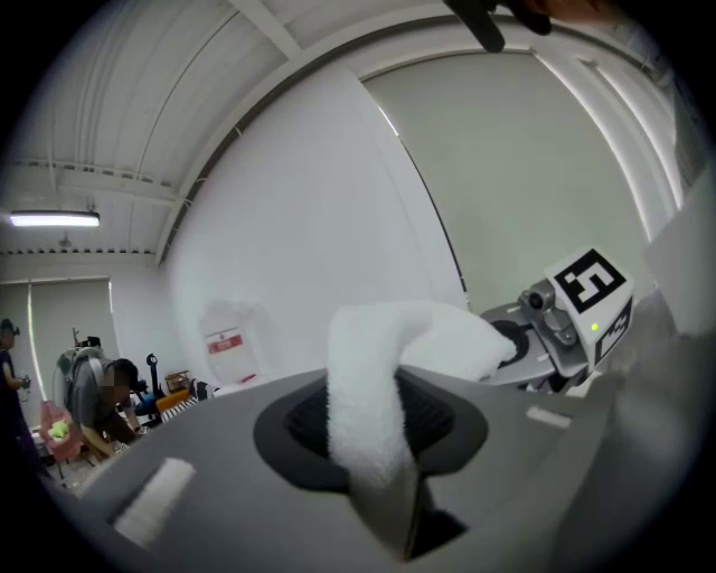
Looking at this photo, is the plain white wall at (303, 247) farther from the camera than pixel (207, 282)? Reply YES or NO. NO
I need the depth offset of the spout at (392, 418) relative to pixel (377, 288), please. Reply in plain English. I'd need a view that shows the spout, and this one doesn't.
